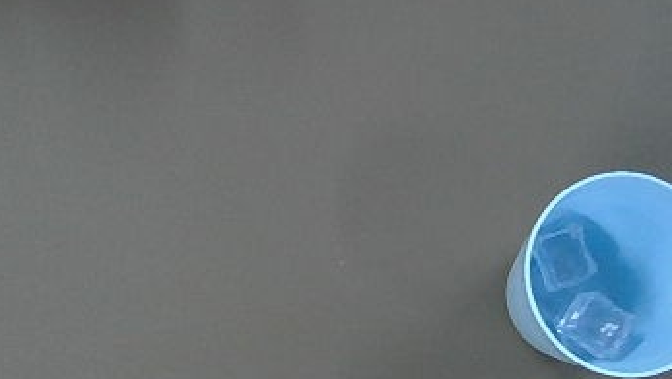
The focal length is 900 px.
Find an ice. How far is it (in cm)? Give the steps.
Pixel: (566, 265)
Edge pixels: (553, 232), (575, 284)
Span in the image = √((575 - 553)² + (284 - 232)²) = 56 px
Real span ≈ 2.4 cm
Depth = focal length · real span / span in the image = 900 · 2.4 / 56 = 38.6 cm
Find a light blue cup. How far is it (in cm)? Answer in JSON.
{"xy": [669, 257], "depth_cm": 36.8}
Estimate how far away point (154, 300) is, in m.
0.405
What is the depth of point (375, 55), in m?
0.426
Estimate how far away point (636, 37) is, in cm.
43.4
